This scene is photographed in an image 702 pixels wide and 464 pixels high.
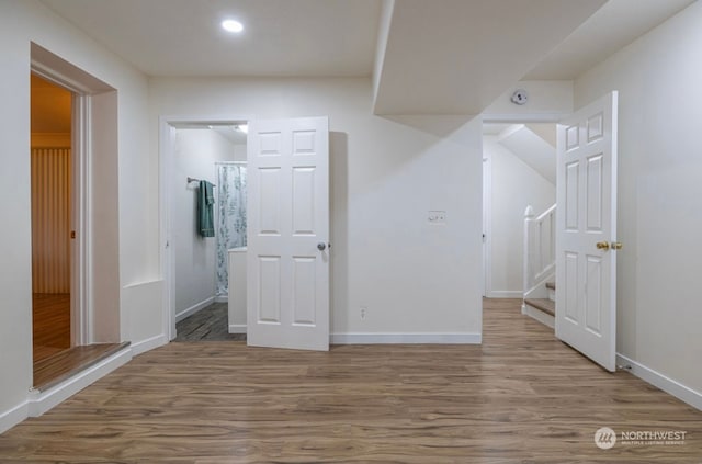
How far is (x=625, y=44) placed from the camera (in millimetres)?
2766

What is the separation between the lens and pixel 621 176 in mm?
2904

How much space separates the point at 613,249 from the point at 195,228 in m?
4.52

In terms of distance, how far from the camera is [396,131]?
3.39 meters

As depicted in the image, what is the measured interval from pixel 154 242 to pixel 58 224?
3.39m

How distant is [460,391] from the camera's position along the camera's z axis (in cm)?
241

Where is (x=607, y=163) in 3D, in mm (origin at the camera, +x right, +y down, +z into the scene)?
(1926, -511, 2697)

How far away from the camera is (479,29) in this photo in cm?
179

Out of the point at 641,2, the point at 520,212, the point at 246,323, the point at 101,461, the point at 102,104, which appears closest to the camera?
the point at 101,461

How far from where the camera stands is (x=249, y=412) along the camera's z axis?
214cm

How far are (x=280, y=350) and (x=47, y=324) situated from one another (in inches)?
98.7

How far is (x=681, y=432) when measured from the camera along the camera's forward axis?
6.38ft

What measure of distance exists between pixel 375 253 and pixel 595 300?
1.82 metres

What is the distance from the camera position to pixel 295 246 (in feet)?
10.7

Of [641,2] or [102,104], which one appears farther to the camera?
[102,104]

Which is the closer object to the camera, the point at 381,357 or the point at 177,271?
the point at 381,357

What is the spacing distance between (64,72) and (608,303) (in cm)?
432

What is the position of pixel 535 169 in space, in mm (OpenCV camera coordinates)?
(2812, -951, 5457)

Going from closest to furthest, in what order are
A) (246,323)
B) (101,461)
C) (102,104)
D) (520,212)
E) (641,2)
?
1. (101,461)
2. (641,2)
3. (102,104)
4. (246,323)
5. (520,212)

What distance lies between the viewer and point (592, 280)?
2.87 m

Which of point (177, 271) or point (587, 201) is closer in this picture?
point (587, 201)

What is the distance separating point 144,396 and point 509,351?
2.89 metres

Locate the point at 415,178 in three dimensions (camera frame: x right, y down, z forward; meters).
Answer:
(0.61, -0.51, 3.40)
